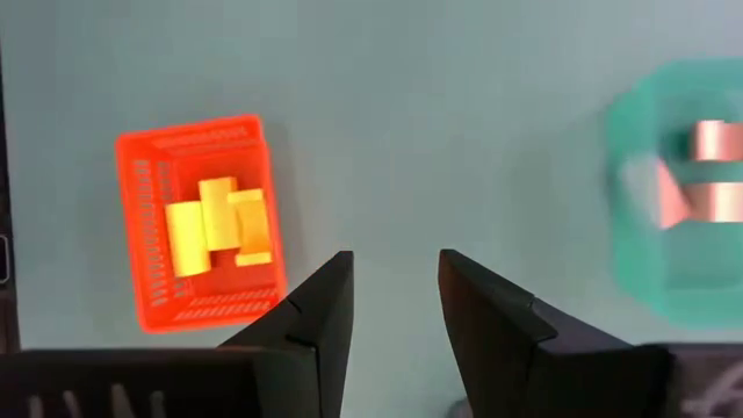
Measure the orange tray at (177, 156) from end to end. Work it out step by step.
Real span ~ 15.0 cm
Opposite edges: (189, 125), (216, 325)
Apparent span = sqrt((216 - 189)**2 + (325 - 125)**2) = 202 px
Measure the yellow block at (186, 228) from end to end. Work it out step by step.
Real span ~ 5.9 cm
Opposite edges: (182, 202), (193, 274)
Apparent span = sqrt((193 - 182)**2 + (274 - 202)**2) = 73 px
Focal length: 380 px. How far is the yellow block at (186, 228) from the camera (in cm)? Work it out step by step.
Distance = focal length * real span / apparent span = 380 * 5.9 / 73 = 30.7 cm
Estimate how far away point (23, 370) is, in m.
0.034
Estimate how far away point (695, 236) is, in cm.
32.0
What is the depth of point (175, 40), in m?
0.337
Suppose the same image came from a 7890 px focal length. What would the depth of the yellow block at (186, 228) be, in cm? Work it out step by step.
Distance = focal length * real span / apparent span = 7890 * 5.9 / 73 = 637.7 cm
